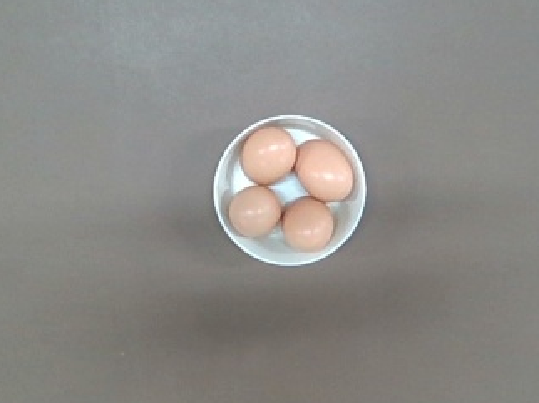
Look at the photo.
Question: distance camera the small smooth orange-brown oval egg at pixel (266, 158)
Reply in plain English.
Answer: Estimated at 0.500 m.

Question: will need to grip the bowl, how wide is it
Reply in plain English.
Answer: 0.122 m

Question: What would you say the width of the small smooth orange-brown oval egg at pixel (266, 158) is? Reply in plain English.
Answer: My estimate is 0.046 m.

Question: depth of the bowl
Reply in plain English.
Answer: Depth: 0.524 m.

